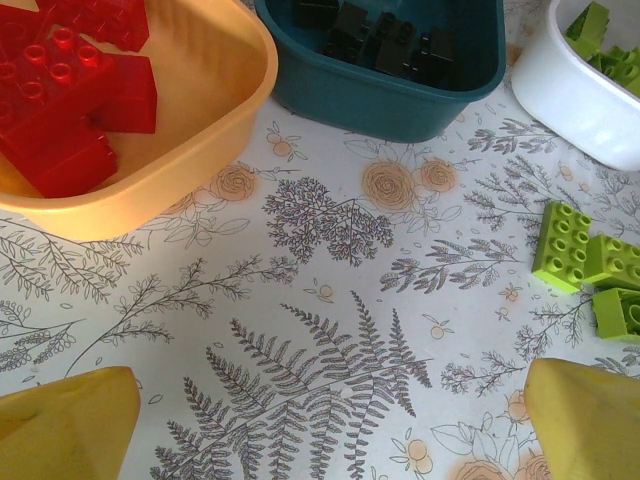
Input: If a hook dragged the orange bin at pixel x=210, y=49 horizontally until it lined up with the picture's centre, would it move left or right? Answer in JSON.
Output: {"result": "right"}
Input: Suppose a half-photo thumbnail must include the part of the orange bin at pixel x=210, y=49. Which half, left or right, should it show? Answer in JSON.
Output: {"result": "left"}
